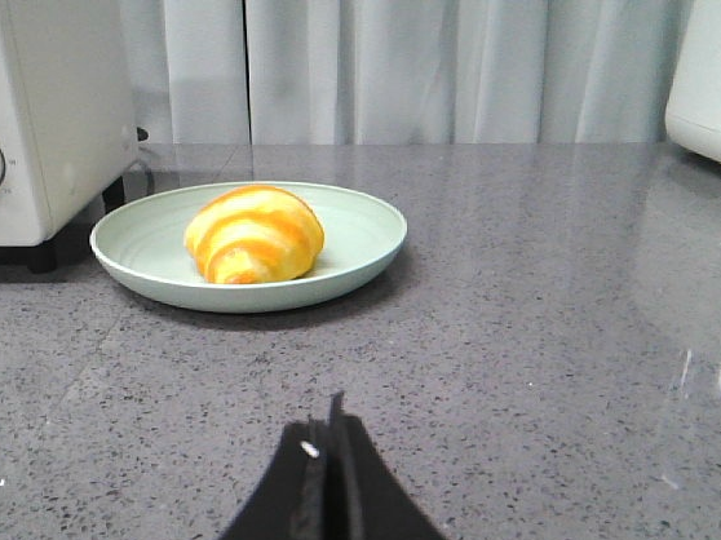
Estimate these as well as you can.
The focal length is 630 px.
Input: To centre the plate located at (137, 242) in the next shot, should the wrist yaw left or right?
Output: Left
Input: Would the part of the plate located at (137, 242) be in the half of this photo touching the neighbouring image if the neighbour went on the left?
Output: Yes
